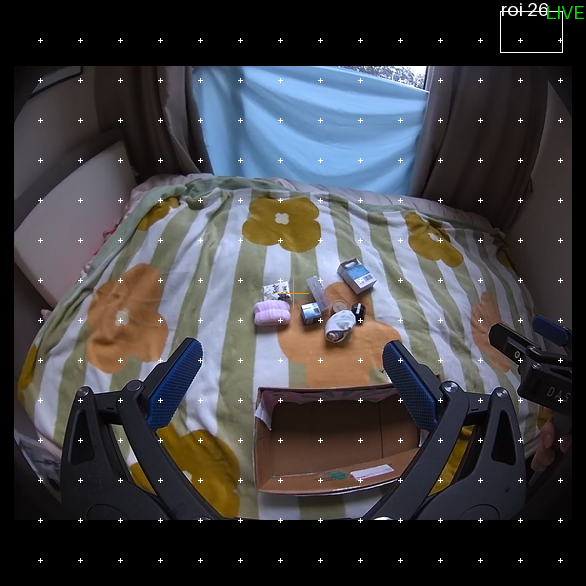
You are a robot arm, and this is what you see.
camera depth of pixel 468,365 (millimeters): 304
